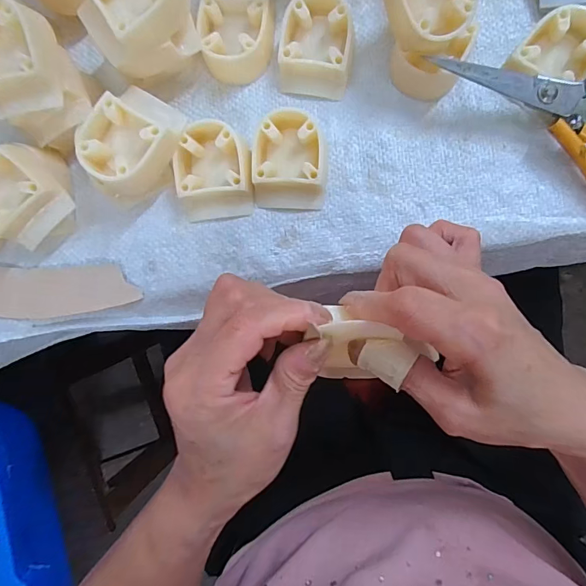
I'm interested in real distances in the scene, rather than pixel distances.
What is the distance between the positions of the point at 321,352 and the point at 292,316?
0.074 ft

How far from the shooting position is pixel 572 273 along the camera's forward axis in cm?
88.7

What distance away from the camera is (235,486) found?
0.198m

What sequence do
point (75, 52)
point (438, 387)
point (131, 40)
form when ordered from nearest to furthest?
point (438, 387)
point (131, 40)
point (75, 52)

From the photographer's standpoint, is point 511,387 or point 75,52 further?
point 75,52

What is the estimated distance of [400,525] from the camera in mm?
260

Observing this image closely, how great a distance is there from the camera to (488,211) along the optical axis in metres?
0.253

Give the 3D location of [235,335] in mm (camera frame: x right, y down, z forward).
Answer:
(-24, 18, 178)

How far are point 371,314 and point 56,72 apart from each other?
23.6 cm

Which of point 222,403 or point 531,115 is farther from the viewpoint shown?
point 531,115

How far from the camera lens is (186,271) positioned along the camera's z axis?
282 mm

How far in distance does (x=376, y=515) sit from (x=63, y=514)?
1.569ft

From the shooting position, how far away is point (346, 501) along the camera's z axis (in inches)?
11.76

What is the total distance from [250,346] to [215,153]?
15.3 cm

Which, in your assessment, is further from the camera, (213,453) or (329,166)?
(329,166)

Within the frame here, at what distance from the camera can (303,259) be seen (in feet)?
0.893

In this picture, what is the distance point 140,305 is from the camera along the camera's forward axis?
292 mm

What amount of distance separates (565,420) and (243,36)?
0.280 meters

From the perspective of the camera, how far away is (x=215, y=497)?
204 mm

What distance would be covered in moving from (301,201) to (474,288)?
13.3 centimetres

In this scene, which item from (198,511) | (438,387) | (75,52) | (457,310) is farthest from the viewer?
(75,52)

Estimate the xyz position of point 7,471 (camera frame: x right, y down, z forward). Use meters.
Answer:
(-0.265, 0.166, 0.415)

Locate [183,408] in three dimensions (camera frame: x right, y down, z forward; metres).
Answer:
(-0.045, 0.048, 0.178)
